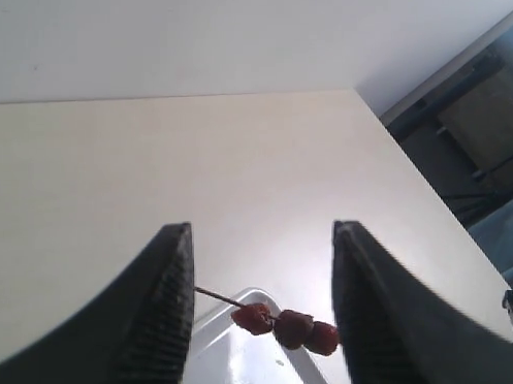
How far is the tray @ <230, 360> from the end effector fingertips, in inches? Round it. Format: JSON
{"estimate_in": 13}
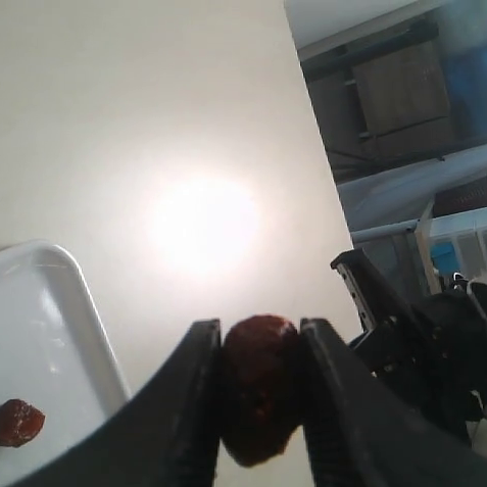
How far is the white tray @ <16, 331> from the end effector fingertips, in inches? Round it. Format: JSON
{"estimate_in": 9}
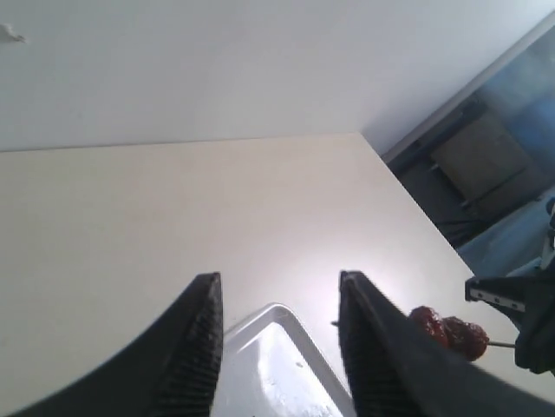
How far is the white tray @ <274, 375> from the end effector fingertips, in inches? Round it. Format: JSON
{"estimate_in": 13}
